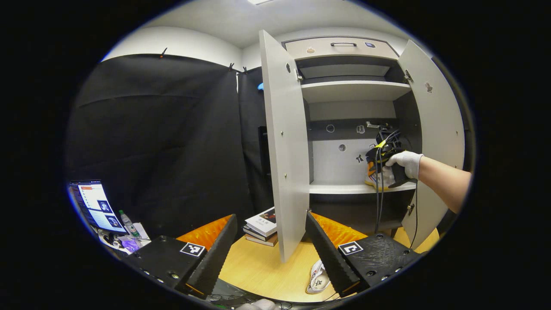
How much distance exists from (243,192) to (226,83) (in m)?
0.957

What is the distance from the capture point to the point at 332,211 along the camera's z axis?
1.821ft

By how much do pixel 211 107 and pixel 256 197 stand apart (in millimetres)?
849

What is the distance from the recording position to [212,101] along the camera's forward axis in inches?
30.93

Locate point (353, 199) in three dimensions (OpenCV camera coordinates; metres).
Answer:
(0.408, 0.247, 0.599)

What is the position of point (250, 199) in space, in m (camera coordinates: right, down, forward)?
(-0.195, 0.384, 1.036)

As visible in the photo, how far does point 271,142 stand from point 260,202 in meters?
0.965

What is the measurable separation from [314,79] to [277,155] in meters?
0.621

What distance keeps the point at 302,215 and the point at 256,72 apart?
1173mm

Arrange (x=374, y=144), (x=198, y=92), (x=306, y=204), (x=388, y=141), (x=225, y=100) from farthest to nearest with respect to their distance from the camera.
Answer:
(x=225, y=100)
(x=198, y=92)
(x=374, y=144)
(x=306, y=204)
(x=388, y=141)

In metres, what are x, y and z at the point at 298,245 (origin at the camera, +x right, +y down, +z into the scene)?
(0.107, 0.442, 0.485)

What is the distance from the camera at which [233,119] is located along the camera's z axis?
0.933 meters

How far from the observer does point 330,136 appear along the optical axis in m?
0.652

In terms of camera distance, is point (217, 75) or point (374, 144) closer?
point (374, 144)

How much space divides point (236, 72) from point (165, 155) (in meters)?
0.928

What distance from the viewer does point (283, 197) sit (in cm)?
26.9

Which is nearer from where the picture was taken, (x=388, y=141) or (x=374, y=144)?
(x=388, y=141)

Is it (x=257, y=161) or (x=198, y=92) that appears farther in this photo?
(x=257, y=161)

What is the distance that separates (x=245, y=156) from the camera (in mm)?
1027

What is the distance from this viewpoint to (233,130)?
0.930m

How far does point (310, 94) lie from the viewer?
0.515 m

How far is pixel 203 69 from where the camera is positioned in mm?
680

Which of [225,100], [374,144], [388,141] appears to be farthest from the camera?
[225,100]
